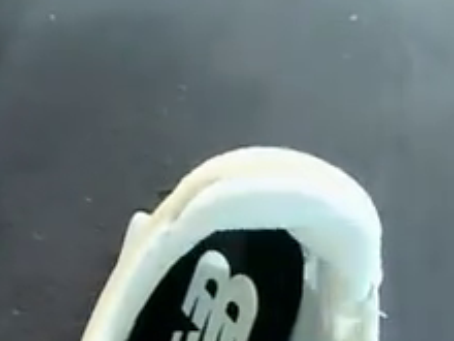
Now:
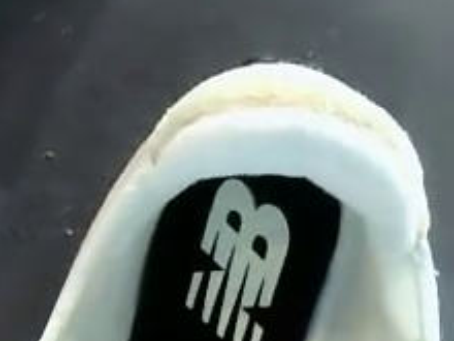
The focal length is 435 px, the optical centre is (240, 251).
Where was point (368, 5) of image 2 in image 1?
[214, 56]
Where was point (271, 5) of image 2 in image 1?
[126, 75]
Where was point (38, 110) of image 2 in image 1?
out of view
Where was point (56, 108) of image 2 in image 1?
out of view
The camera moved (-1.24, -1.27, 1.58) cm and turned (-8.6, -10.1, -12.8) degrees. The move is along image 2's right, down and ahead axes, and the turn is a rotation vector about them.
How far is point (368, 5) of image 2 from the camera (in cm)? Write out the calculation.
Match in image 1: (214, 56)
Lens distortion: too large to triangulate
Depth ~ 17.9 cm
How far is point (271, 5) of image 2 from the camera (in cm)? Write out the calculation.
Match in image 1: (126, 75)
Lens distortion: too large to triangulate
Depth ~ 17.6 cm
